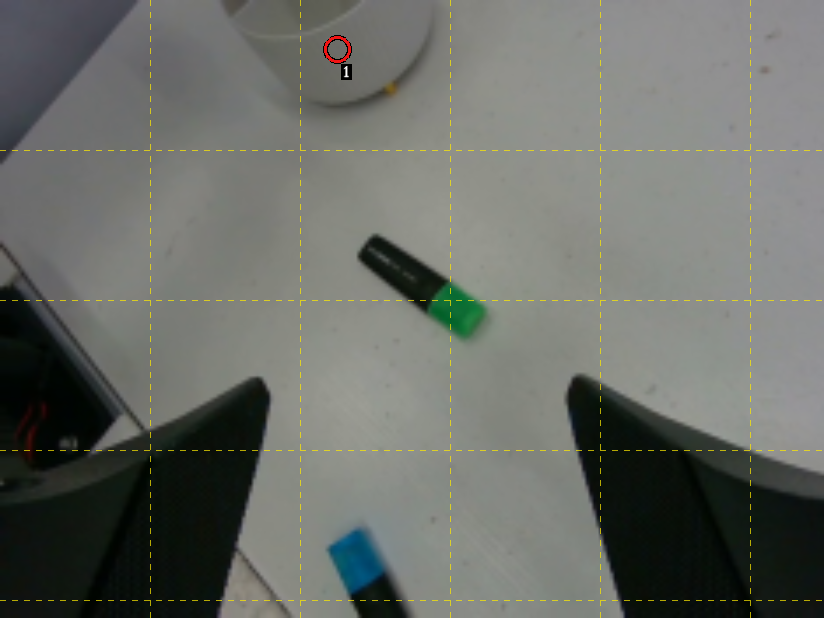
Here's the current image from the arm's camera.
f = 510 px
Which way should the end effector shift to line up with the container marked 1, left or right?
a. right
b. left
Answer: b
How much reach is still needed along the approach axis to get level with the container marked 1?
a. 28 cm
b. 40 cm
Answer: a
